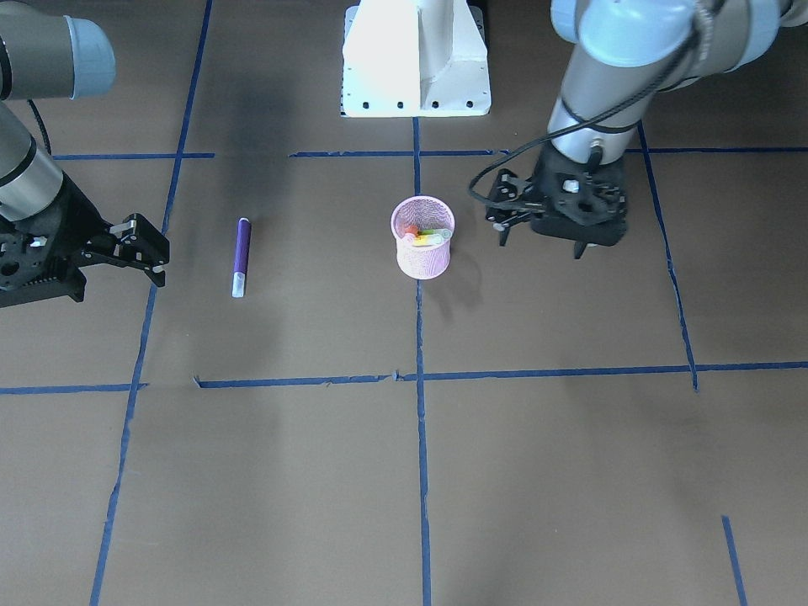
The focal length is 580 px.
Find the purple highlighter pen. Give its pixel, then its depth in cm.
(241, 264), 88.1 cm
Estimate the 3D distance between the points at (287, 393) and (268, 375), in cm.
4.0
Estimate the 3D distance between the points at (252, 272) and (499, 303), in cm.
38.1
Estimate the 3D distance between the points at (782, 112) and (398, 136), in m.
0.707
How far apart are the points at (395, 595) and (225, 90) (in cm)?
87.1
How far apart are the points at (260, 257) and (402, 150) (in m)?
0.304
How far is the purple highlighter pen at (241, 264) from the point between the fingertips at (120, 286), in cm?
22.4
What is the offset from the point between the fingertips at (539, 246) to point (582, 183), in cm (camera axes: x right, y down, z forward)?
2.1, -4.4, -14.6
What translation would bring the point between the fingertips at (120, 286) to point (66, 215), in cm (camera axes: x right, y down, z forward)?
3.3, -6.0, -14.2
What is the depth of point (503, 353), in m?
0.855
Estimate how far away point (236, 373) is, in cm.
82.4
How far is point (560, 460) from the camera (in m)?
0.793
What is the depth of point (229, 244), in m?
0.907
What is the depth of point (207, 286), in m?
0.878
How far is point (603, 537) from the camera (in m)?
0.754
